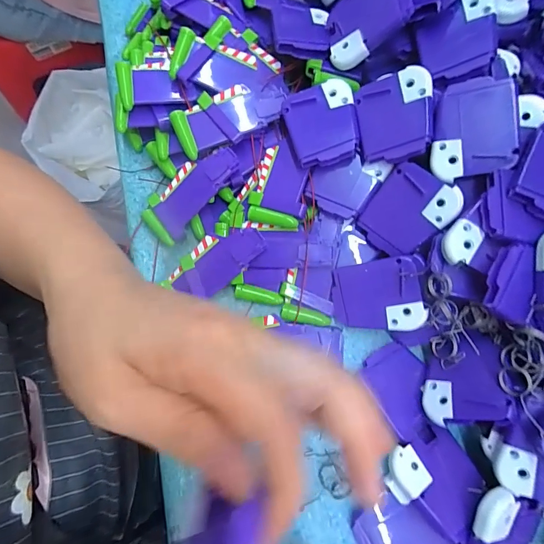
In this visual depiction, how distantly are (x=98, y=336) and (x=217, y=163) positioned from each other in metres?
0.186

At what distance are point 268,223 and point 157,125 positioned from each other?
0.405ft

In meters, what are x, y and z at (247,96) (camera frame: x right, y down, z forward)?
(-0.020, -0.140, 0.288)

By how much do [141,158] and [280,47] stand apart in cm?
14.9

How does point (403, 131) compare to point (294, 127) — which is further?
point (294, 127)

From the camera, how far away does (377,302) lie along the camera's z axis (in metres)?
0.262

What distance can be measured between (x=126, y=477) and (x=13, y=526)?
98mm

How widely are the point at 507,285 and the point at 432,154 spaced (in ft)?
0.326

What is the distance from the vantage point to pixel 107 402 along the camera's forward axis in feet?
0.405

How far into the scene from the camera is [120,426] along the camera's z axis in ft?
0.413

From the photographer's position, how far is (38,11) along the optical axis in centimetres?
63.1

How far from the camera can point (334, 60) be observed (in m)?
0.280

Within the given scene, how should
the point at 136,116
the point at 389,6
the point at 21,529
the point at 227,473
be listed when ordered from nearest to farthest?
the point at 227,473 → the point at 21,529 → the point at 389,6 → the point at 136,116

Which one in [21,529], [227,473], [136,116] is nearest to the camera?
[227,473]

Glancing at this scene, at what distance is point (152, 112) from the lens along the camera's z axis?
290 mm

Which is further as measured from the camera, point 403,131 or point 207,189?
point 207,189

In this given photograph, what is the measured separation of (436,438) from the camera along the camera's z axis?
247 millimetres

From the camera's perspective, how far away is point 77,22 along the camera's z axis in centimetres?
64.2

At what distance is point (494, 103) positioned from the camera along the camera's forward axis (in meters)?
0.232

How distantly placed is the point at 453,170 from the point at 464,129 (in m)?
0.027

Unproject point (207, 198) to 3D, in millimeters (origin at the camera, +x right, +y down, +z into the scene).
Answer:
(-51, -58, 286)

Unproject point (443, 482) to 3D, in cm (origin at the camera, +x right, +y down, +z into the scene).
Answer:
(11.1, 13.7, 23.5)
